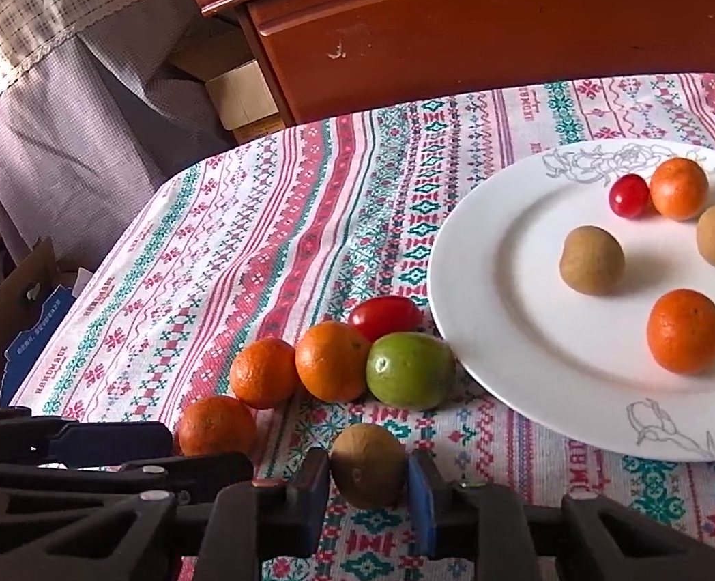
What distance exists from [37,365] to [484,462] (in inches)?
12.13

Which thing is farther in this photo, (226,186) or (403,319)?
(226,186)

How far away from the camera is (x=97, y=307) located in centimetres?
33.9

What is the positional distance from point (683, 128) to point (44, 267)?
697 millimetres

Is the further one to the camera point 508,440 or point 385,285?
point 385,285

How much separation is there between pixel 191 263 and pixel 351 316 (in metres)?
0.17

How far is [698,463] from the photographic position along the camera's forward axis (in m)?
0.13

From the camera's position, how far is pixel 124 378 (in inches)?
10.42

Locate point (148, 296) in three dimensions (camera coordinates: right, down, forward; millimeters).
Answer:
(-142, 2, 325)

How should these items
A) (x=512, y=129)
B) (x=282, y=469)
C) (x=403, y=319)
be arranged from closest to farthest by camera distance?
(x=282, y=469) → (x=403, y=319) → (x=512, y=129)

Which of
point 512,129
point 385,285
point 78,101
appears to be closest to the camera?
point 385,285

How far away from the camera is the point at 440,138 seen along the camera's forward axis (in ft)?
1.12

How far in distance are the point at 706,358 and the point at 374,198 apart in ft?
0.72

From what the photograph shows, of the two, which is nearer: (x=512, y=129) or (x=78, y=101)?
(x=512, y=129)

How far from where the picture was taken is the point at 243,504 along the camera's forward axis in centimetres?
8.4

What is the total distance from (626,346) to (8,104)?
66.3 centimetres

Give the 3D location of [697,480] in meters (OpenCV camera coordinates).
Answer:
(0.110, 0.058, 0.128)

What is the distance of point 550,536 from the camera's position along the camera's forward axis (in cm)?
8.0

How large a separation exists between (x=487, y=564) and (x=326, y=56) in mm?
395

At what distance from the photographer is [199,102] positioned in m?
0.57

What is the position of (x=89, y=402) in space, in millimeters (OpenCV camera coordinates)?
(-157, 62, 262)

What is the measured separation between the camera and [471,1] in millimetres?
322

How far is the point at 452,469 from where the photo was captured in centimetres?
16.2
